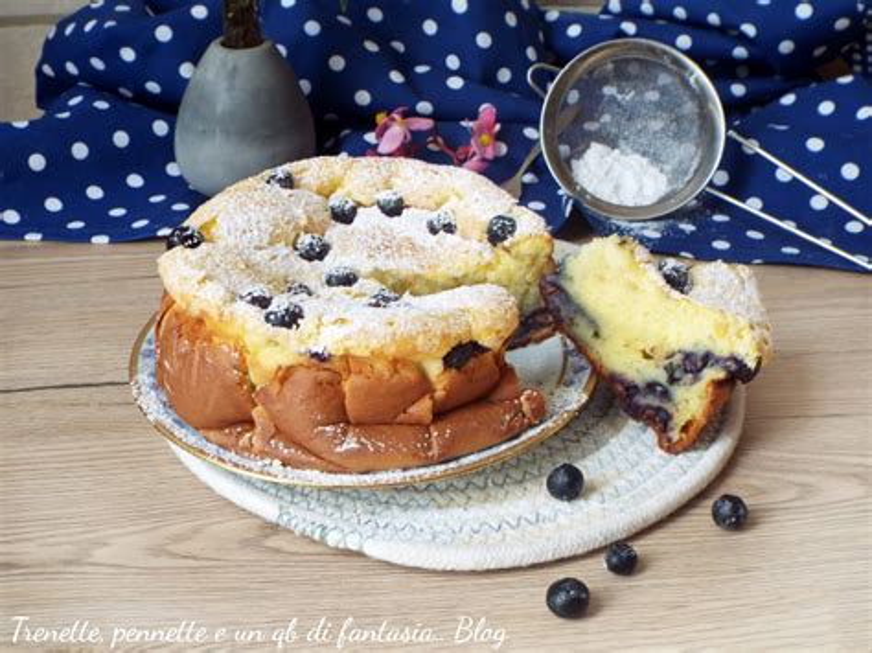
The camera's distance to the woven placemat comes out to 79cm.
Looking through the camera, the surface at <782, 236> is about 101cm away.
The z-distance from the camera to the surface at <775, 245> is 100cm.
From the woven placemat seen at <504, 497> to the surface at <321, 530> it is 8cm.
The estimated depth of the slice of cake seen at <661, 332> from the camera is 81cm.
